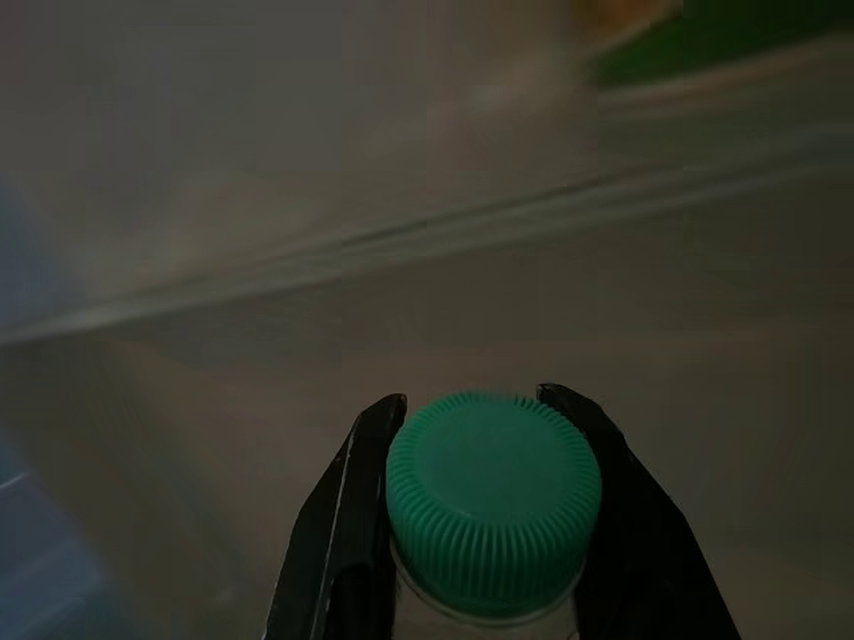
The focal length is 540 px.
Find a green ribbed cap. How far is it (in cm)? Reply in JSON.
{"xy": [494, 483], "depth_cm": 6.9}
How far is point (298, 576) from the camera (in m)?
0.065
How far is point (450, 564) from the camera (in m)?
0.064
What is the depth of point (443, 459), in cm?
7.1
